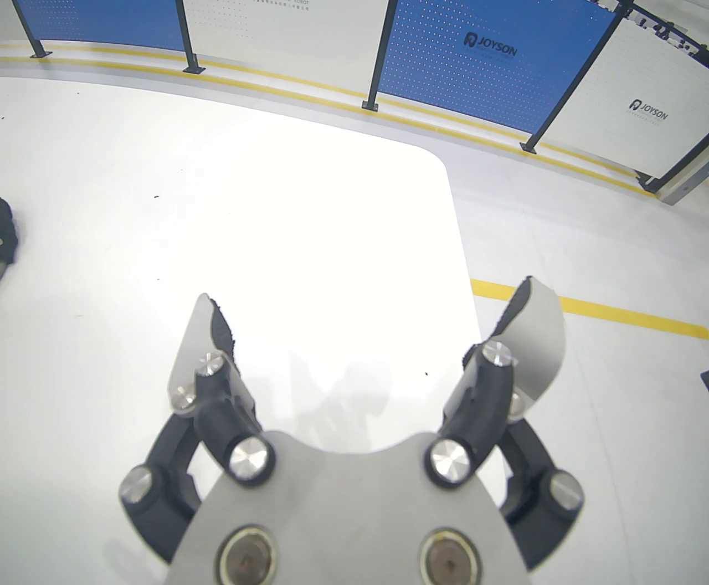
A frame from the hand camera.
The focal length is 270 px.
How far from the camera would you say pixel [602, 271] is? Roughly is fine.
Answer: It's 148 centimeters away.
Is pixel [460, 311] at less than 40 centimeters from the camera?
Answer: yep
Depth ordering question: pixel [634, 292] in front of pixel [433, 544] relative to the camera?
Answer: nope
